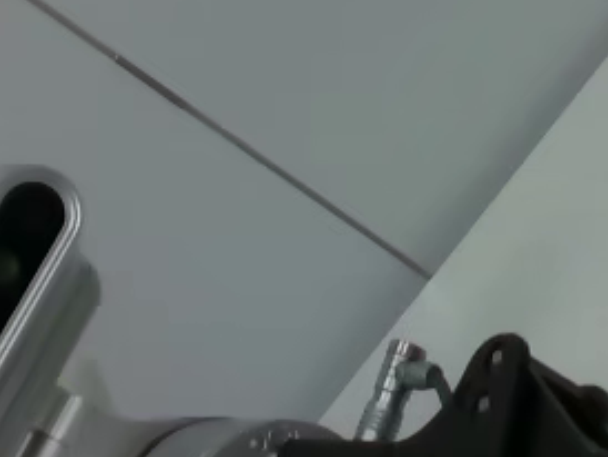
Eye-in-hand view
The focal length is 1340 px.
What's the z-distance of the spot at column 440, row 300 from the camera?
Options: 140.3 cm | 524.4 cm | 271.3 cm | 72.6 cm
72.6 cm
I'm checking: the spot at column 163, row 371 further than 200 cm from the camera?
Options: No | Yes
No
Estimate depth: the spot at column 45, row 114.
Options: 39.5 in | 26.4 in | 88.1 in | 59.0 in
26.4 in
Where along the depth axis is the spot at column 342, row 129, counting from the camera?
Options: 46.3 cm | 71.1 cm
71.1 cm
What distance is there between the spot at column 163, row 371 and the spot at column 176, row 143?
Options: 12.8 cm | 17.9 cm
12.8 cm
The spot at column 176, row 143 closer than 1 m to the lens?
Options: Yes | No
Yes
